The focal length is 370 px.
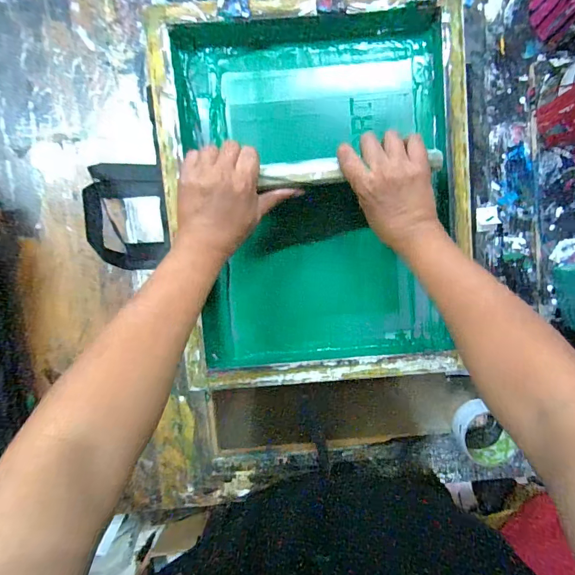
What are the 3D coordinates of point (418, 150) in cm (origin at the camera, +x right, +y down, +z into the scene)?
(14.5, -14.8, 39.4)

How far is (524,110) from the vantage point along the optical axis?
1.614ft

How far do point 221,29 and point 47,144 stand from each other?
0.288 m

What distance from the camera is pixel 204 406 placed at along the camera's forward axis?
57.1cm

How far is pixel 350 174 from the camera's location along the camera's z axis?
401 millimetres

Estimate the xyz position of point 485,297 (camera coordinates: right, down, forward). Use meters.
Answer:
(0.194, 0.011, 0.340)

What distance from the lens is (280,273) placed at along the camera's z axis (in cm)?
55.2

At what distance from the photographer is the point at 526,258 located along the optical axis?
0.504m

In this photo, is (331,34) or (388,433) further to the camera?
(388,433)

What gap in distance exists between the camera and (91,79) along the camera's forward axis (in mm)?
554

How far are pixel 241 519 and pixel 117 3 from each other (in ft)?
2.460

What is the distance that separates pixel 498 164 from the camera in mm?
504

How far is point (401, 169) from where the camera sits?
0.383m

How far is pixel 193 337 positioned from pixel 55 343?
0.210m

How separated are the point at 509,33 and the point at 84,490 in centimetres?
70.1

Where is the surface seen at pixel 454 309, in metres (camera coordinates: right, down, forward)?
(0.170, 0.023, 0.357)

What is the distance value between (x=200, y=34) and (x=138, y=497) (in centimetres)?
65.4

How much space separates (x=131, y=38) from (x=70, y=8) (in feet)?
0.285

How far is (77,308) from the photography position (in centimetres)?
57.0

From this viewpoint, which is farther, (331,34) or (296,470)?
(296,470)

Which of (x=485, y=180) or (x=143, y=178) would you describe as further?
(x=143, y=178)
